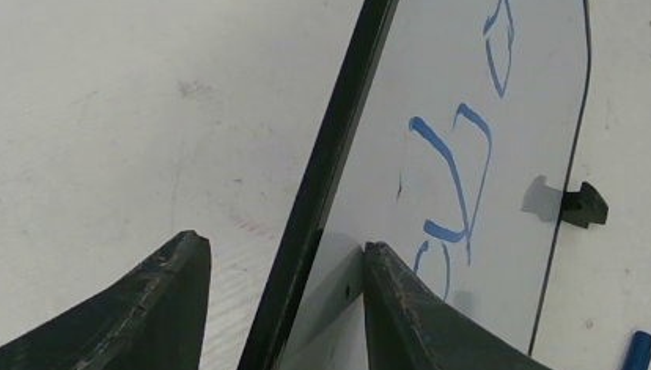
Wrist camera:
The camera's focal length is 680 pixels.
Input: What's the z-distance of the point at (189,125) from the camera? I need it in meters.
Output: 0.421 meters.
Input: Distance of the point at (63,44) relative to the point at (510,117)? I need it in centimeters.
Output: 29.6 centimeters.
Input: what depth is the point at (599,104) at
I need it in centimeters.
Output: 45.9 centimeters.
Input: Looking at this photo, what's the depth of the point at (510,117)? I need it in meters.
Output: 0.262 meters.
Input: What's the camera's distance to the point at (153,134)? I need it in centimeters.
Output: 41.7 centimeters.
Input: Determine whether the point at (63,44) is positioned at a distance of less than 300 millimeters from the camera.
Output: No.
